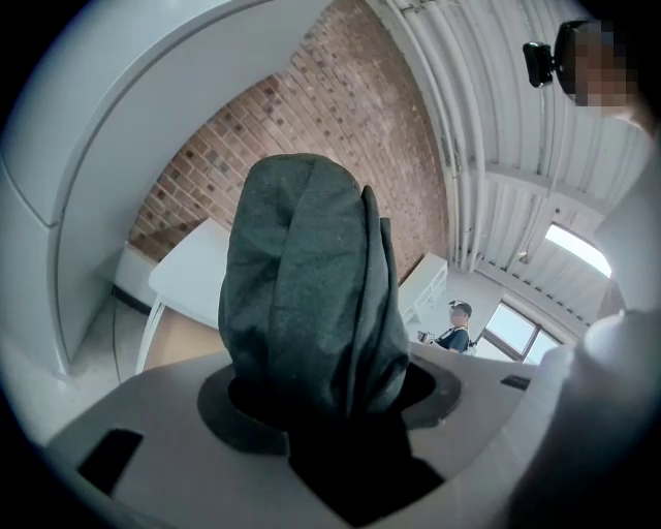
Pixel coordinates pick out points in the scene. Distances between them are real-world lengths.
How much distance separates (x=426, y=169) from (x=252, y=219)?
171.0 centimetres

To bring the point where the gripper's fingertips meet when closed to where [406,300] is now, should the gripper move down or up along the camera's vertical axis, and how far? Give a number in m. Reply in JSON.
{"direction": "down", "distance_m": 0.371}

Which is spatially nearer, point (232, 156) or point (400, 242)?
point (232, 156)

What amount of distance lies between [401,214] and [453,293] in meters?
2.018

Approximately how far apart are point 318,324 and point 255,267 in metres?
0.041

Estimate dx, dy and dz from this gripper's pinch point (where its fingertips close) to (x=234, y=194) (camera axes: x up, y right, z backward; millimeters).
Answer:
(390, -493, -558)

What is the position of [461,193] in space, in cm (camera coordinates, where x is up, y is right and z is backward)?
(78.6, 146.5, -140.5)

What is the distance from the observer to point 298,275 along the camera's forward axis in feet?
0.231

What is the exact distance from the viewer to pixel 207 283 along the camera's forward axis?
327mm

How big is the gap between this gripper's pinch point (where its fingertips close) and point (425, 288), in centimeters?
181.9

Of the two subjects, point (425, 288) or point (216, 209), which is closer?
point (216, 209)

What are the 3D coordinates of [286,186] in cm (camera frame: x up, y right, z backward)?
(4.1, -2.5, -7.8)

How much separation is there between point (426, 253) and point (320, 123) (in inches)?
74.67

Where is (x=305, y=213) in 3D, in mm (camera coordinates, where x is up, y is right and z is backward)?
(25, -14, -76)

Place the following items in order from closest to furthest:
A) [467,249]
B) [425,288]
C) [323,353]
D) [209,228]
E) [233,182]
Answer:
1. [323,353]
2. [209,228]
3. [233,182]
4. [425,288]
5. [467,249]

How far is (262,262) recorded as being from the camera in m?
0.072

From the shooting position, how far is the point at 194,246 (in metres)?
0.385

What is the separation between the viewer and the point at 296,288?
69 mm

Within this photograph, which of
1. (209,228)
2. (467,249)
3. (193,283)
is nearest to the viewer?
(193,283)

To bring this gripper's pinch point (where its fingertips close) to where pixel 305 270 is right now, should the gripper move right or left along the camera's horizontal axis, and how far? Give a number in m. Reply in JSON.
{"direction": "left", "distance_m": 0.021}

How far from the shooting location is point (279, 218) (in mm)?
77

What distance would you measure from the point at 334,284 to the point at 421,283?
188.7 centimetres

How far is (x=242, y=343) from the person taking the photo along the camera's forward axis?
6.5 centimetres

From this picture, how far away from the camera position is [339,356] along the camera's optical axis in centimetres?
6.5

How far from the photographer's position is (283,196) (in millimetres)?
77

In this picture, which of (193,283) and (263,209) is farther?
(193,283)

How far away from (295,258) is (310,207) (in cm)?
2.8
